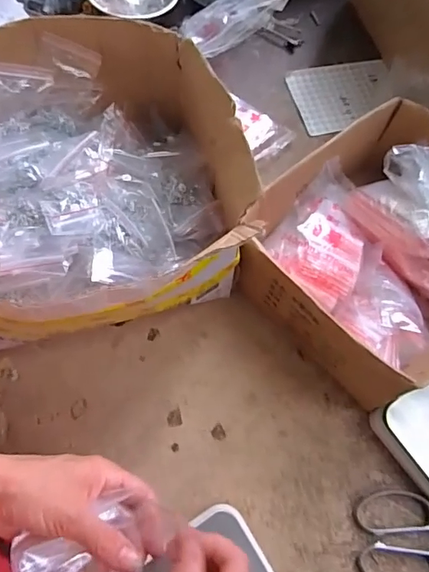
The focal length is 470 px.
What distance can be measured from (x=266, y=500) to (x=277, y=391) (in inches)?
4.81

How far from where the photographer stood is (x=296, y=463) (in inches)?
22.18

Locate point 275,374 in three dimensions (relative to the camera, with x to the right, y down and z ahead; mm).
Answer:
(73, 108, 587)

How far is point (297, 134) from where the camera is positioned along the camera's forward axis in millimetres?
762

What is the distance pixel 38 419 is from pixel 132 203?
0.286m

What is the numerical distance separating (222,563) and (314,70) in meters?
0.768

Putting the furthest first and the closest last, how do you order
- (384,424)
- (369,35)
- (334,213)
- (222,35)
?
(369,35) > (222,35) > (334,213) > (384,424)

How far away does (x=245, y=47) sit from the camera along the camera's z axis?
2.740 feet

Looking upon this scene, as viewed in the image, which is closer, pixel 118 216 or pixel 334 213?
pixel 118 216

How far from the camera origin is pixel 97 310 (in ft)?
1.357

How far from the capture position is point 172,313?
0.621 m

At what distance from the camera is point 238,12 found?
70.7cm

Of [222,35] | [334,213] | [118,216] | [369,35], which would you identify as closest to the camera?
[118,216]

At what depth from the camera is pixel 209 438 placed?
1.862 ft

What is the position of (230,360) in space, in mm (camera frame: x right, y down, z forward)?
(18, 94, 598)

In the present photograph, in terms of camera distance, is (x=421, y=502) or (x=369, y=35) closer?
(x=421, y=502)

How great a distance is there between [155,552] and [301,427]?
0.827ft

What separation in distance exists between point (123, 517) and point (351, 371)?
284 mm

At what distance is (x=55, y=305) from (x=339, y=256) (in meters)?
0.358

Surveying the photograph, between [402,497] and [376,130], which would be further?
[376,130]

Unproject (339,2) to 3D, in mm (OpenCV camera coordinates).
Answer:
(234, -538, 880)

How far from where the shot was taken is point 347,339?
49.8 cm

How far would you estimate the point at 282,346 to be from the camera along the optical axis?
0.595m
